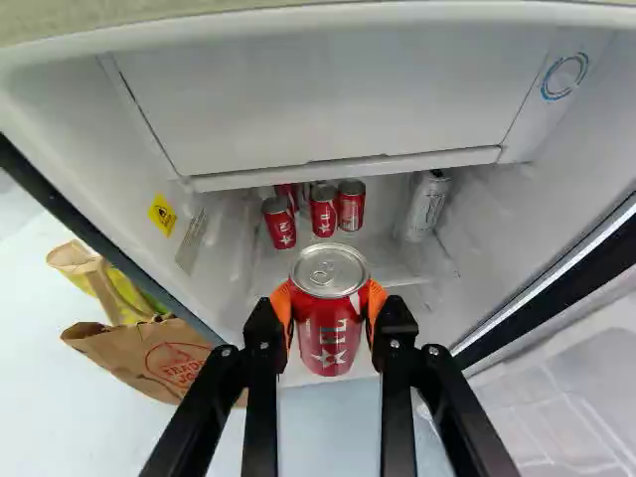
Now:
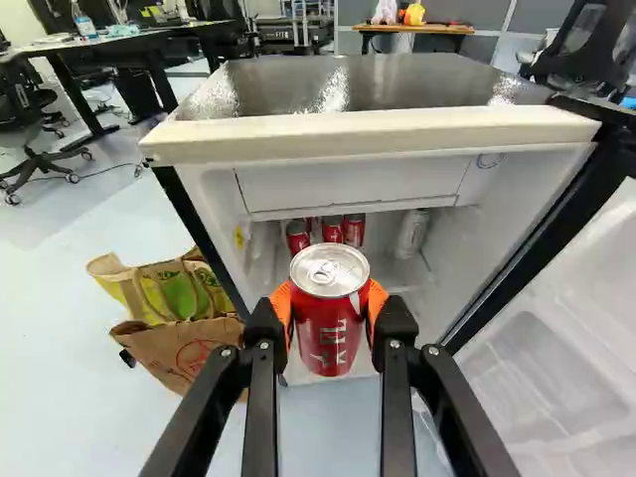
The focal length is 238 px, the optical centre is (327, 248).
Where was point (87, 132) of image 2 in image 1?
hidden
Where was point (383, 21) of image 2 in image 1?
out of view
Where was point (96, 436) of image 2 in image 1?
[71, 443]
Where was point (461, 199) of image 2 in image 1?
[507, 152]
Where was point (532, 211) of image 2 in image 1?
[633, 163]
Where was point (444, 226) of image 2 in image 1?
[473, 196]
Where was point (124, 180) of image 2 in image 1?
hidden
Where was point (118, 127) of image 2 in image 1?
hidden
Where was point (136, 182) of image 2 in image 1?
hidden
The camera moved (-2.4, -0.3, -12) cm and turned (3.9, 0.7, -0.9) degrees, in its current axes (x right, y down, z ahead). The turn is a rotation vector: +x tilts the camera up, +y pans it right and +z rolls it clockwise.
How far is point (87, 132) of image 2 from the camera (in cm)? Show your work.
Same point in image 1: hidden, so can't triangulate
Depth by eye ≈ 244.8 cm
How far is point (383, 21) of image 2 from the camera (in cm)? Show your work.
Same point in image 1: out of view, so can't triangulate
Depth by eye ≈ 212.8 cm
